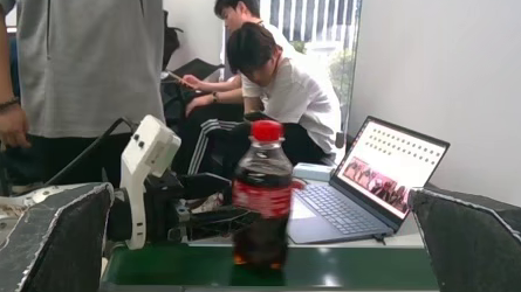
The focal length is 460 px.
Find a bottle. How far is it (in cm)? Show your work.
Pixel: (261, 188)
Endpoints: (262, 120), (262, 268)
Size in pixels = 268 − 120 = 148 px
Physical size ≈ 14.7 cm
Distance = focal length × physical size / size in pixels = 460 × 14.7 / 148 = 45.7 cm
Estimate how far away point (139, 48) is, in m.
1.07
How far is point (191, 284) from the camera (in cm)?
43.6
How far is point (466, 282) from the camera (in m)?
0.08
